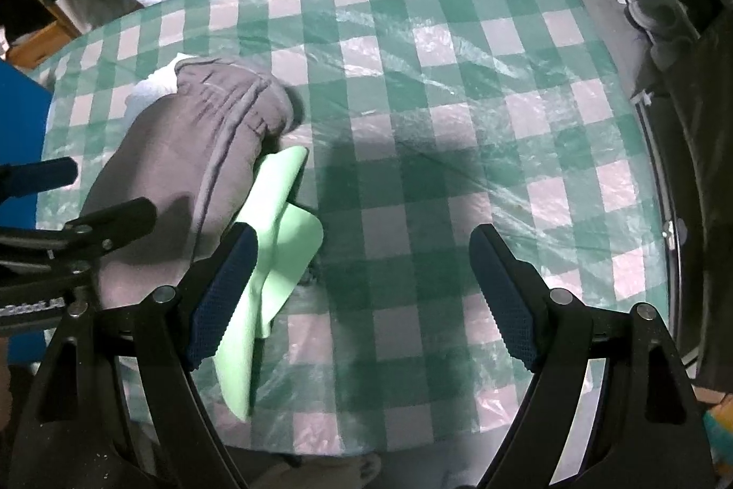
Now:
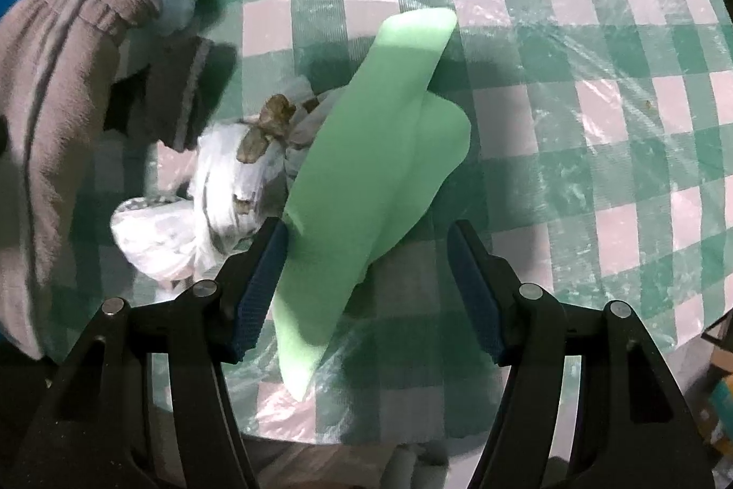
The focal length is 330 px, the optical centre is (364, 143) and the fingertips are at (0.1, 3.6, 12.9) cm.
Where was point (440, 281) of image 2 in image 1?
[329, 340]
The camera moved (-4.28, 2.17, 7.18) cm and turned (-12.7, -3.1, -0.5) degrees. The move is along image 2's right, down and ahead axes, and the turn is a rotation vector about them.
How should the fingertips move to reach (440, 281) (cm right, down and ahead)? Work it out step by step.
In image 1: (329, 340)
Lens distortion: too large to triangulate
Depth by eye ≈ 13.7 cm
Right of the camera ≈ 3.5 cm
Down from the camera ≈ 6.2 cm
From the fingertips = (right, down, depth) − fingertips = (3.5, 6.2, 13.7) − (0.1, 3.6, 12.9) = (3.4, 2.6, 0.8) cm
Between the fingers? no
